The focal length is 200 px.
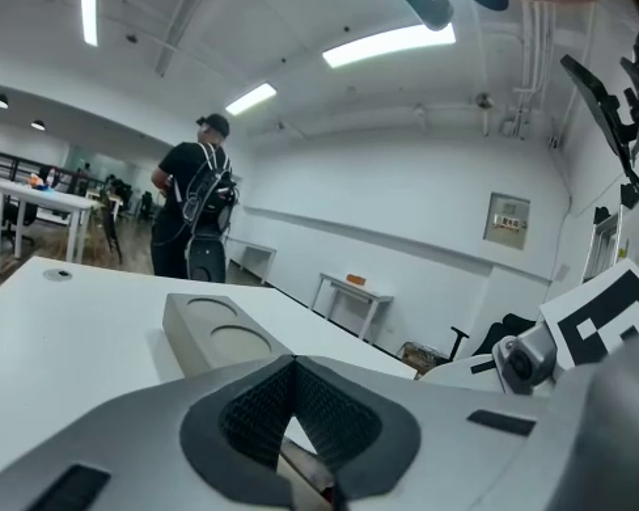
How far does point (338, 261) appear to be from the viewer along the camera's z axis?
9.578 ft

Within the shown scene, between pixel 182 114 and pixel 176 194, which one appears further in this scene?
pixel 182 114

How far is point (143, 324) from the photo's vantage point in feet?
0.793

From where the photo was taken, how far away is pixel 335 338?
20.41 inches

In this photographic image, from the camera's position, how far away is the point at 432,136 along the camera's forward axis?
227.1 cm

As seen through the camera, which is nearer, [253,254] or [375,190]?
[375,190]

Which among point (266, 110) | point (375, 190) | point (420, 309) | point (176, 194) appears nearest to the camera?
point (176, 194)

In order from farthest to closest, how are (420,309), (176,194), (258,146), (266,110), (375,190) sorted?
(258,146)
(266,110)
(375,190)
(420,309)
(176,194)

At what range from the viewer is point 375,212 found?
2645 mm

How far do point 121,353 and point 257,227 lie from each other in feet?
13.699

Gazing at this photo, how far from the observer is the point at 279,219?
3.757 m

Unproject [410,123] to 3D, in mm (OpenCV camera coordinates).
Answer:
(1312, -1825, 2416)

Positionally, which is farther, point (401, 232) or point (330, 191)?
point (330, 191)

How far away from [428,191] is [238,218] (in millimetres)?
4055

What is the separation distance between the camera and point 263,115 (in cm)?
338.8

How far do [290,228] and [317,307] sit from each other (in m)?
1.504

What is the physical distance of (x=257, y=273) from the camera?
3.872m

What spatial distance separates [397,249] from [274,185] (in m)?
2.773

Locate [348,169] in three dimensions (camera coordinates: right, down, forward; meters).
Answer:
(0.475, -1.328, 2.964)

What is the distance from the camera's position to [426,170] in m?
2.302

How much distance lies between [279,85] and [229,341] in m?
3.697

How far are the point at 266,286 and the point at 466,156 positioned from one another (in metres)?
3.673

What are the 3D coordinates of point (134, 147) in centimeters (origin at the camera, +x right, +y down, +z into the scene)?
(-421.6, -259.7, 311.1)
